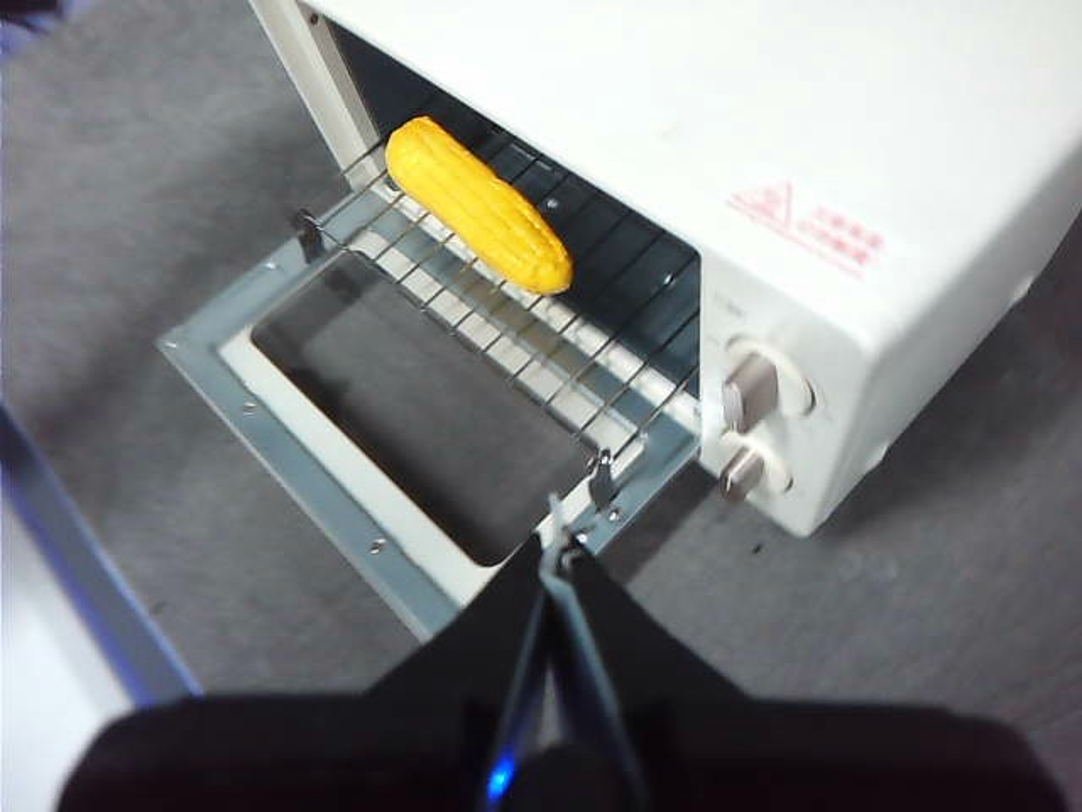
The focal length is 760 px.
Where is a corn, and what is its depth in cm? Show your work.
Pixel: (479, 205)
Edge pixels: (458, 237), (504, 181)
Span in pixels = √((504 − 458)² + (237 − 181)²) = 72 px
True span ≈ 3.7 cm
Distance = focal length × true span / span in pixels = 760 × 3.7 / 72 = 39.1 cm
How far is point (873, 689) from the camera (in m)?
0.36
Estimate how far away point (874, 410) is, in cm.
26.0
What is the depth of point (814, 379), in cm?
24.8
